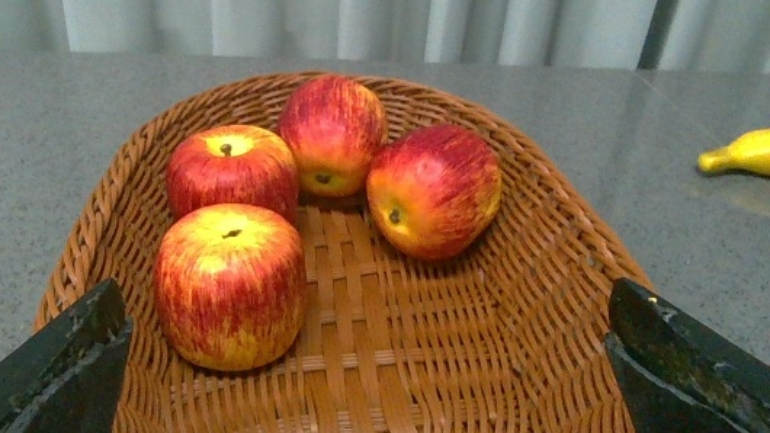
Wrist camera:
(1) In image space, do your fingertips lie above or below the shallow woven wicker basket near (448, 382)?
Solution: above
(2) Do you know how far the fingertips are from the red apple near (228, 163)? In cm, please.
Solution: about 20.3 centimeters
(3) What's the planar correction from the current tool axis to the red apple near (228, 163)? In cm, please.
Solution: 4.8 centimeters left; 7.9 centimeters down
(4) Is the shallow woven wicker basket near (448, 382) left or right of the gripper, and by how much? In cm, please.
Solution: 5.5 centimeters right
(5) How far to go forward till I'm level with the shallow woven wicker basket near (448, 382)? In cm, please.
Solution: about 9.6 centimeters
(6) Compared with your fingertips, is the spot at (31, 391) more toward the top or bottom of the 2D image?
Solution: bottom
